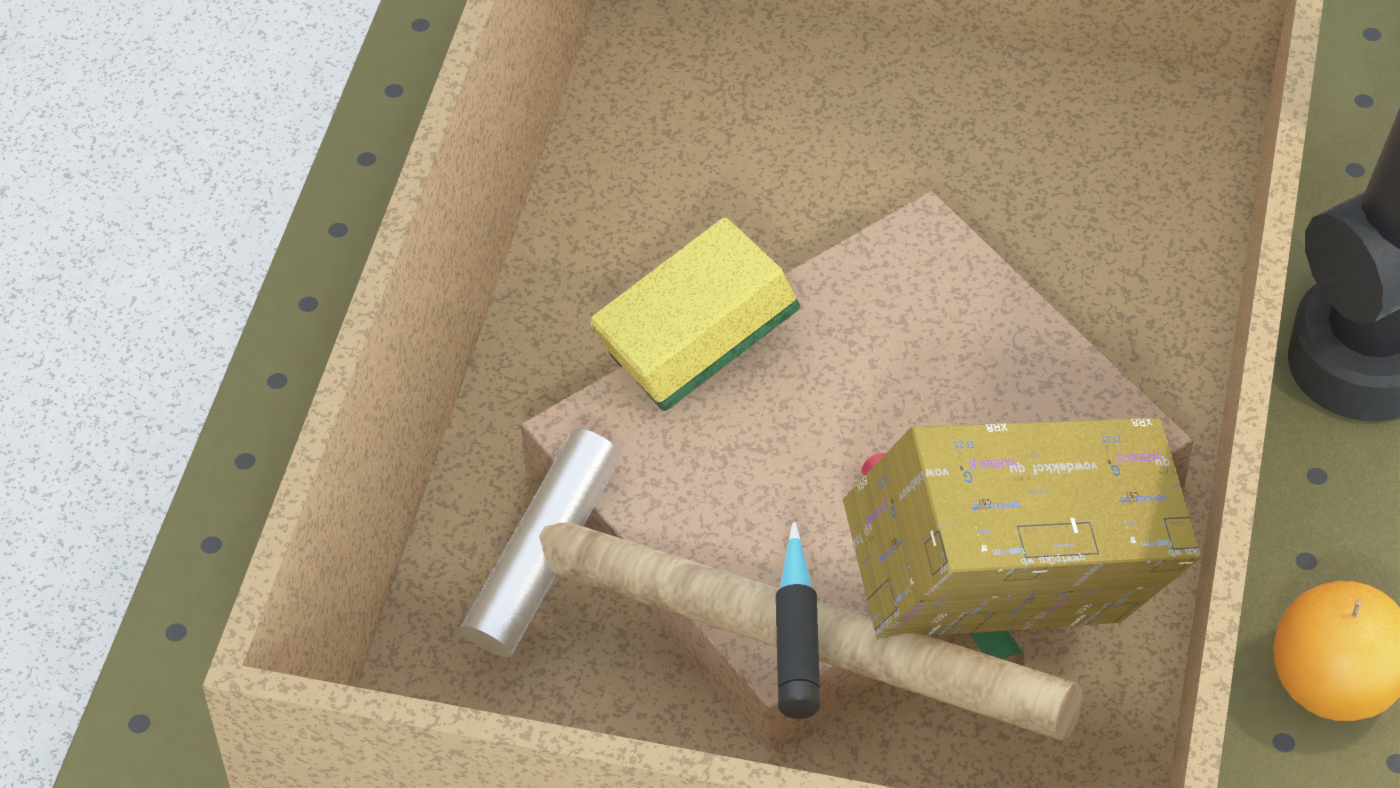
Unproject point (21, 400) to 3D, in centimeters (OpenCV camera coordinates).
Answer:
(-54.3, 0.5, 236.1)

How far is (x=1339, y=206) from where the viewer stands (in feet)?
4.585

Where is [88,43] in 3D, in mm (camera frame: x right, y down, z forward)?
(-541, -310, 2608)

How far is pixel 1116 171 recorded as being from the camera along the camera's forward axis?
156.5cm

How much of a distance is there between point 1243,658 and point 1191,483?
10.0 cm

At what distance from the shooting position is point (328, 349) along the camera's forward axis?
1501 millimetres

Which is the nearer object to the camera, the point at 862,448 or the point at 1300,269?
the point at 862,448

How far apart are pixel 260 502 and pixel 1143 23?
54.1 centimetres

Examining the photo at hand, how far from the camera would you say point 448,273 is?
1415 mm

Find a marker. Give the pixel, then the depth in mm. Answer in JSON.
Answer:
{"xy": [797, 636], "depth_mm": 1264}

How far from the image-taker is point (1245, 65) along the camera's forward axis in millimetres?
1598

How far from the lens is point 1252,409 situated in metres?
1.255

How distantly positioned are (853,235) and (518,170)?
0.179 m

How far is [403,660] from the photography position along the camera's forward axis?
1.381m

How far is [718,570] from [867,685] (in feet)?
0.320

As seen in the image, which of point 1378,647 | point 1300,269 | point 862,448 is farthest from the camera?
point 1300,269

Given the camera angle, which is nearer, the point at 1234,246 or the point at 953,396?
the point at 953,396

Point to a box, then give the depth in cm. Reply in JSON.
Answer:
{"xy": [1019, 526], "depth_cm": 123.2}

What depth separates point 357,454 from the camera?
130.4cm
